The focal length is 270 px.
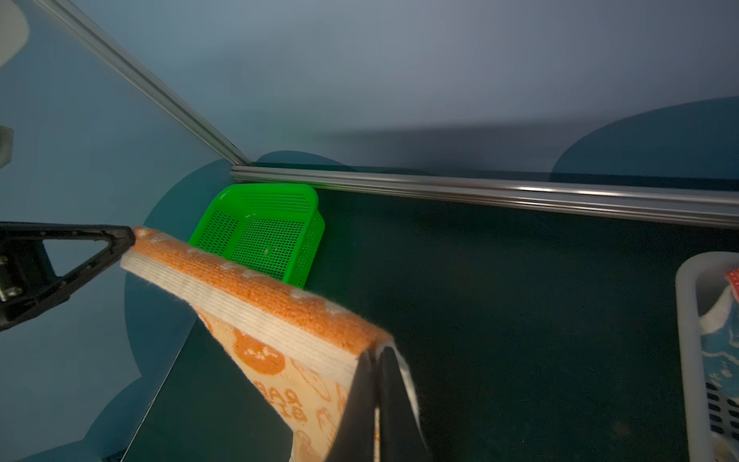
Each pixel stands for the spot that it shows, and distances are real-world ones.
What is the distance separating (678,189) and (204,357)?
88.9cm

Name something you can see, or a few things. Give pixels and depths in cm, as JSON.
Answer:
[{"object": "top hem", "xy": [256, 290], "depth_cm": 13.6}, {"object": "green basket", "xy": [260, 236], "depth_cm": 72.6}]

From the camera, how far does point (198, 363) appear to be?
64.1 cm

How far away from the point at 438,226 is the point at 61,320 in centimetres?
77.2

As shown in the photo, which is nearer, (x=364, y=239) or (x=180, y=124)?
(x=364, y=239)

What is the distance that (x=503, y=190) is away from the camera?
0.421 meters

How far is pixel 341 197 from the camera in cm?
66.6

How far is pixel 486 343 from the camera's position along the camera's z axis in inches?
16.26

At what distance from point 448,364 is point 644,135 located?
381mm

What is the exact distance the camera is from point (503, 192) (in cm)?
42.0

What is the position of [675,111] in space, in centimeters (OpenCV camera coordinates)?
(32.5, -11.9, 27.1)

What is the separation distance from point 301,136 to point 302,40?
23.4 centimetres

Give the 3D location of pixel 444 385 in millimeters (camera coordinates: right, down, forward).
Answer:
(113, 216, 415)

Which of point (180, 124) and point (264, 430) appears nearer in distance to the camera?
point (264, 430)

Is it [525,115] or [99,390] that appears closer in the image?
[525,115]

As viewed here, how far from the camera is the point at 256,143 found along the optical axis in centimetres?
67.3

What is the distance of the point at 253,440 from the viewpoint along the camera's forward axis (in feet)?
1.671

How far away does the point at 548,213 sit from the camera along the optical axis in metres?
0.448
